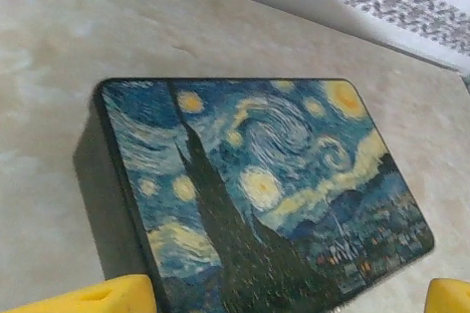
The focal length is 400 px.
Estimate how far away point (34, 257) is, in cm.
24.6
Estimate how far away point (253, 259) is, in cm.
23.5
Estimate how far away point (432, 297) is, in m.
0.091
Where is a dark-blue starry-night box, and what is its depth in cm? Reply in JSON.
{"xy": [256, 195], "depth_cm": 25.8}
